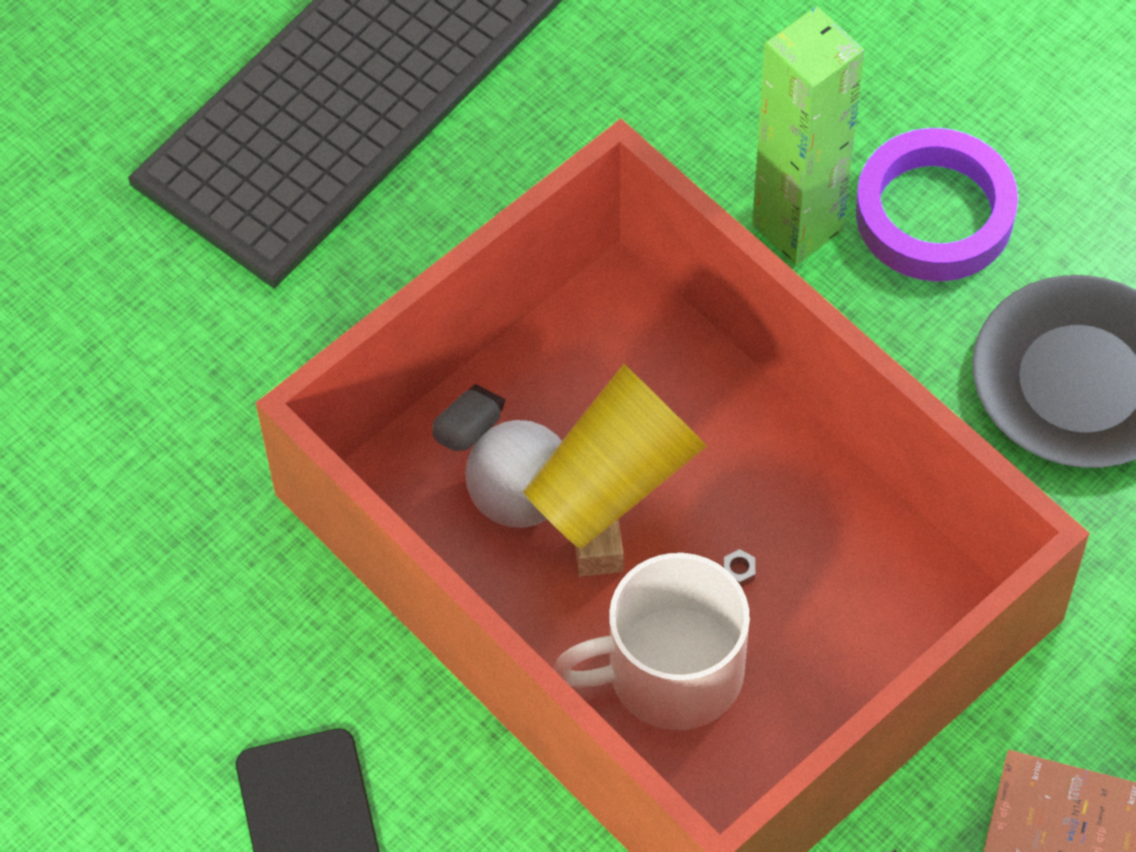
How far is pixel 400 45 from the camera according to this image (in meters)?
2.093

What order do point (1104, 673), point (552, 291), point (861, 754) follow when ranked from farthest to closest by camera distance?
1. point (552, 291)
2. point (1104, 673)
3. point (861, 754)

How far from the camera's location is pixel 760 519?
1.932 m

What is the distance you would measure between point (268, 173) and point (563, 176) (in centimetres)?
23.4

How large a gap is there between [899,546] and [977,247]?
0.216 metres

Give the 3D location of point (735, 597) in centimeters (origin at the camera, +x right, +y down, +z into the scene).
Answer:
(10.0, 10.3, 183.7)

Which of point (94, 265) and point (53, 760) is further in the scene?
point (94, 265)

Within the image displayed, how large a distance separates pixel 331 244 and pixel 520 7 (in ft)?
0.719

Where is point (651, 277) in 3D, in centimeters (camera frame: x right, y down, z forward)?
(5.5, -9.7, 201.8)

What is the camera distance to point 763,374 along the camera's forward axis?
6.501 ft

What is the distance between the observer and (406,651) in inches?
74.59

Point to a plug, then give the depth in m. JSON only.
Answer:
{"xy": [468, 418], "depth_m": 1.895}

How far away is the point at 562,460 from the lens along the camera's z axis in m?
1.843

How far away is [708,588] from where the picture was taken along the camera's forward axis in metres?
1.861

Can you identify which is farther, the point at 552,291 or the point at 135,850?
the point at 552,291

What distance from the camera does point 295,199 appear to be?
2.035 meters

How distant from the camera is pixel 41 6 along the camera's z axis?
7.002ft

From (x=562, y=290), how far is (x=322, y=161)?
0.609ft
